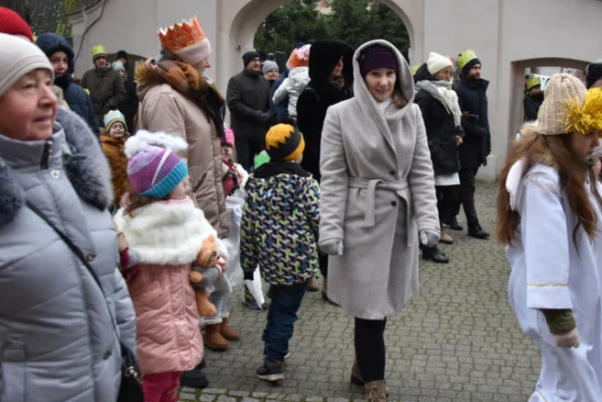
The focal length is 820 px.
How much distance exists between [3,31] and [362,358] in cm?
236

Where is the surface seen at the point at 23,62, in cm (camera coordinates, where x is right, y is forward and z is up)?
(-73, 223, 36)

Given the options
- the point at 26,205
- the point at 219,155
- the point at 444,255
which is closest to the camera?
the point at 26,205

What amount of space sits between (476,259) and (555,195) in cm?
483

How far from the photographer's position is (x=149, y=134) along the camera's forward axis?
4.02 metres

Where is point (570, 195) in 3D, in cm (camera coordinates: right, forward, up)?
(114, 338, 2)

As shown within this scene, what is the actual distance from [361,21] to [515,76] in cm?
1120

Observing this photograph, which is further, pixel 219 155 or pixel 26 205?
pixel 219 155

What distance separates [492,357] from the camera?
5.31 m

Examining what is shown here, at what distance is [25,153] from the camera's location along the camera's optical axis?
2.27 m

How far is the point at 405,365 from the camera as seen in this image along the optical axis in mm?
5174

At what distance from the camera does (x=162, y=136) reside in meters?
4.03

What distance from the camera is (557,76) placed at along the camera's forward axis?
11.5ft

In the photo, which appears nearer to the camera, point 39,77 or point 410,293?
point 39,77

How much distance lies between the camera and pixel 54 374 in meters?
2.29

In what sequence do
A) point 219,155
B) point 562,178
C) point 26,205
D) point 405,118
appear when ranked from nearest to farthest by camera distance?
point 26,205
point 562,178
point 405,118
point 219,155

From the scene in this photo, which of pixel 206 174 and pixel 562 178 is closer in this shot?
pixel 562 178

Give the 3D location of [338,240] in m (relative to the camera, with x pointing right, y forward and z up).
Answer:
(0.19, 4.16, -0.20)

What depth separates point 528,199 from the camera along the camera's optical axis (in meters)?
3.39

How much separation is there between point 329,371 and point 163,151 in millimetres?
1936

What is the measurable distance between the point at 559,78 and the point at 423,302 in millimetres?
3439

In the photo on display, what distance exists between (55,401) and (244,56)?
8340 mm

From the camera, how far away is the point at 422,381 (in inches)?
194
